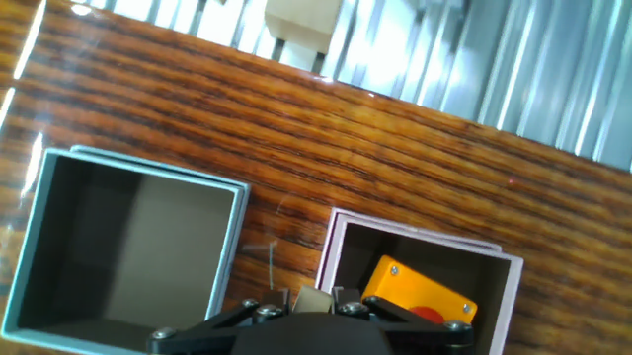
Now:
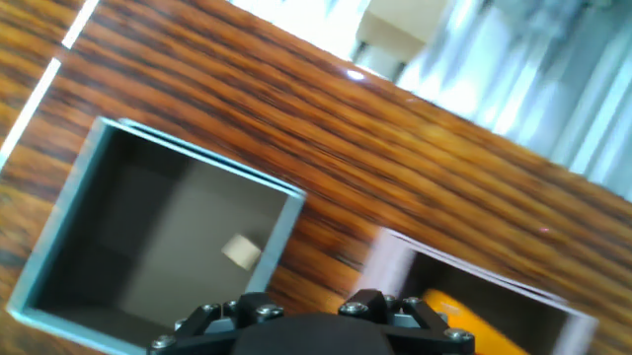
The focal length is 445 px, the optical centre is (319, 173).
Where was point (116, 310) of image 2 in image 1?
[101, 319]
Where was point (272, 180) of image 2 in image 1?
[217, 181]
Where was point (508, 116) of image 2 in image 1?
[429, 86]
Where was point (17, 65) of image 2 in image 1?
out of view
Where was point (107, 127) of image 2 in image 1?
[51, 158]
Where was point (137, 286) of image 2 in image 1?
[113, 294]
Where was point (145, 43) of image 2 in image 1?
[81, 72]
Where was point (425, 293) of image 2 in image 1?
[380, 260]
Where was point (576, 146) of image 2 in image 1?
[497, 103]
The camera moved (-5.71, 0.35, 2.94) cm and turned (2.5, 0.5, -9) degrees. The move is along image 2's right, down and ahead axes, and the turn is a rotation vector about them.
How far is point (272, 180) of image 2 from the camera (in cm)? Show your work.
Same point in image 1: (217, 181)
Lens distortion: small
With the camera's turn undone = (217, 181) rotated by (-2.5, -0.5, 9) degrees = (211, 184)
Parallax in x = 211 − 272 = -61 px
Pixels from centre = 211 − 319 = -108 px
Depth = (focal length × move right − pixels from centre × move ahead) / parallax = (445 × (-5.71) − (-108) × 2.94) / (-61) = (-2540.95 − (-317.52)) / (-61) = -2223.43 / (-61) = 36.4 cm
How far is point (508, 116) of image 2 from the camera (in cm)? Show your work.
Same point in image 1: (429, 86)
Lens distortion: small
With the camera's turn undone = (429, 86) rotated by (-2.5, -0.5, 9) degrees = (435, 124)
Parallax in x = 435 − 508 = -73 px
Pixels from centre = 435 − 319 = 116 px
Depth = (focal length × move right − pixels from centre × move ahead) / parallax = (445 × (-5.71) − 116 × 2.94) / (-73) = (-2540.95 − 341.04) / (-73) = -2881.99 / (-73) = 39.5 cm
